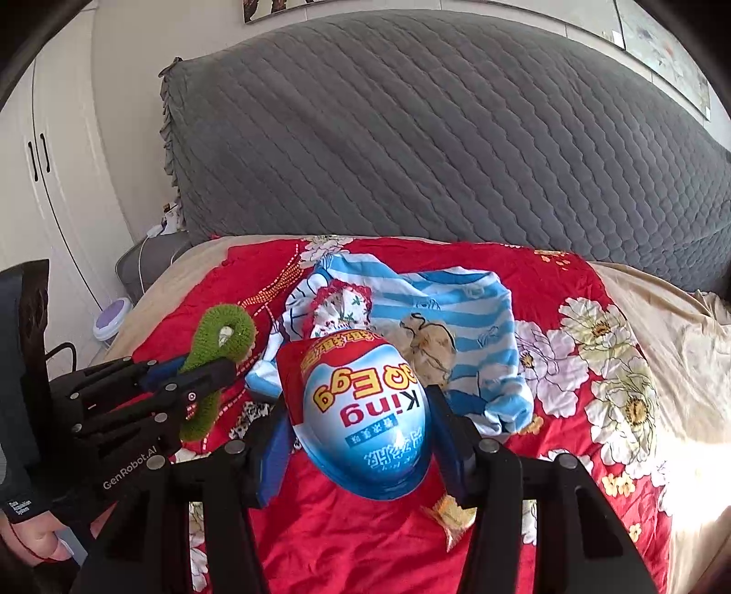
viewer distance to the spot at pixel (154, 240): 33.6 inches.
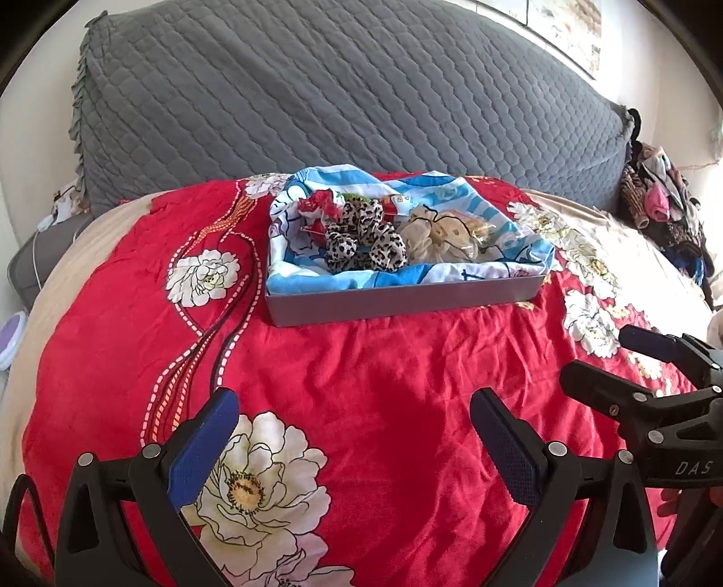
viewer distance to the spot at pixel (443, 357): 8.9 inches.
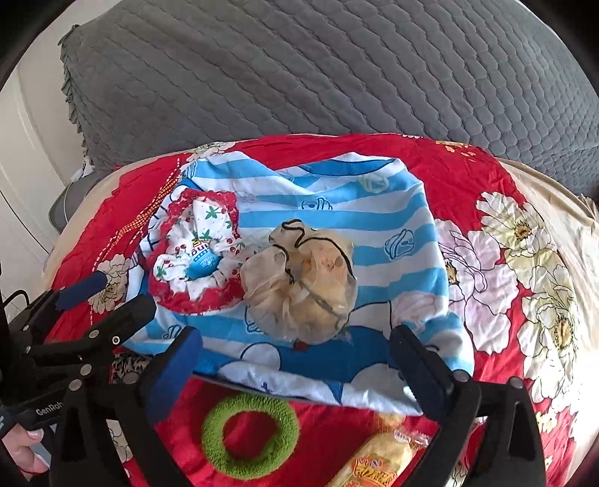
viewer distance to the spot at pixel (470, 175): 10.2 inches.
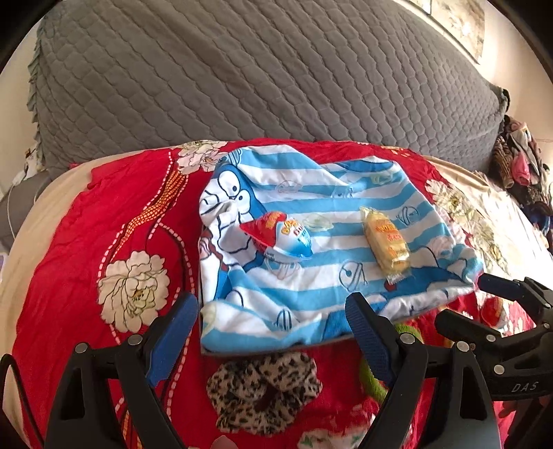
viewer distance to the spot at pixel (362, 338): 3.4 inches.
